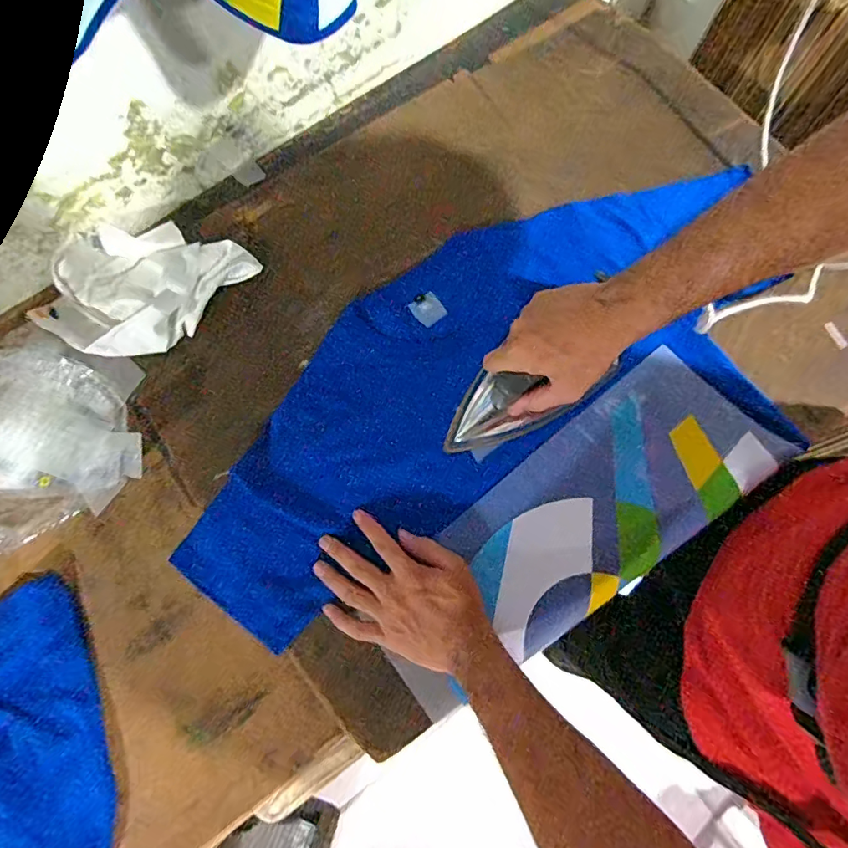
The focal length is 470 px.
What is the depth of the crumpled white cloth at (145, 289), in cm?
53.4
